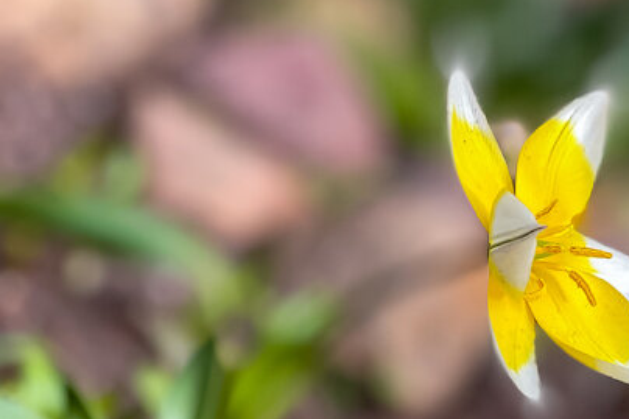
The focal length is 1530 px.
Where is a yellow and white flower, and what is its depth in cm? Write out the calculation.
Location: (551, 245)
Edge pixels: (461, 73), (617, 379)
Size in pixels = √((617 − 461)² + (379 − 73)²) = 343 px
Actual size ≈ 5.1 cm
Distance from the camera = focal length × actual size ÷ size in pixels = 1530 × 5.1 ÷ 343 = 22.7 cm
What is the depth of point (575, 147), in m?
0.23
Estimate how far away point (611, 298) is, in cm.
22.7
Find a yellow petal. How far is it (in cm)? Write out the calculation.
Location: (475, 150)
Edge pixels: (455, 70), (491, 226)
Size in pixels = √((491 − 455)² + (226 − 70)²) = 160 px
Actual size ≈ 2.3 cm
Distance from the camera = focal length × actual size ÷ size in pixels = 1530 × 2.3 ÷ 160 = 22.0 cm
